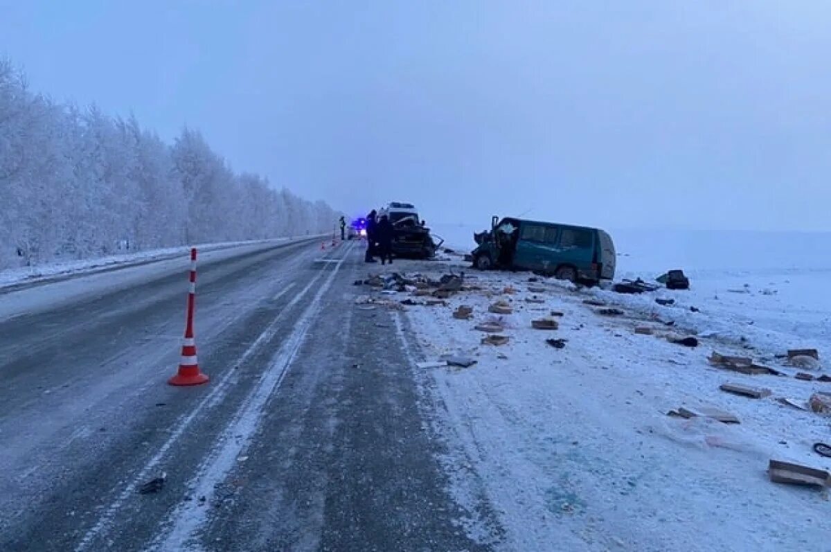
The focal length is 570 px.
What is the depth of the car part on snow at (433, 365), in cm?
689.1
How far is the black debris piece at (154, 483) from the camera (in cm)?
353.3
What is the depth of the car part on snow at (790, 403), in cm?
584.8
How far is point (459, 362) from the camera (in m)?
6.906
